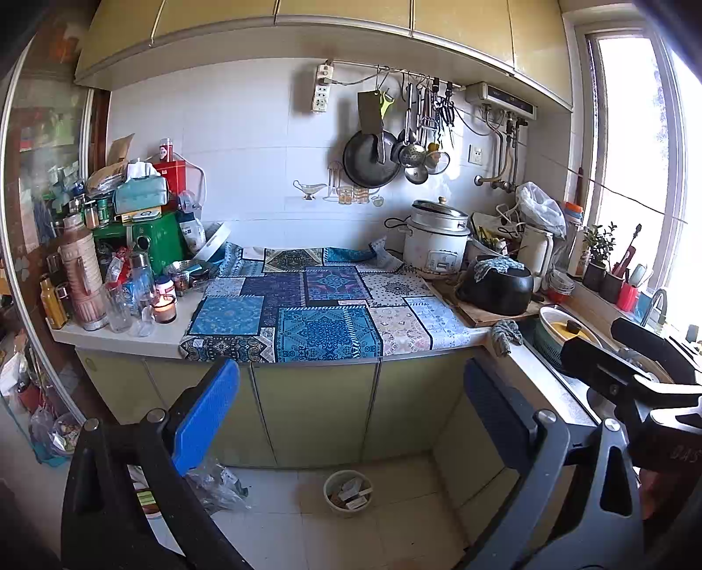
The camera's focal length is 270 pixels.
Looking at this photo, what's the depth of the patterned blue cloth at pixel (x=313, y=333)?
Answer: 64.2 cm
